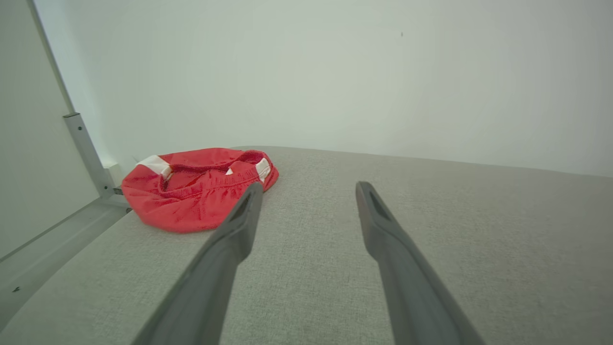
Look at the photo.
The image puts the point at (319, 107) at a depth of 65.7cm.
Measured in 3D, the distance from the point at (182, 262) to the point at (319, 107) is 53.5cm.
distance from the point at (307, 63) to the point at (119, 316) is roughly 62.6cm
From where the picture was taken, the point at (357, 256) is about 25.2cm away.
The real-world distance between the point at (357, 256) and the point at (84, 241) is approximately 97.1cm.
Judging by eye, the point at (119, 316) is 20.4cm from the camera.
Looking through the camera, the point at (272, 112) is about 68.5cm away.
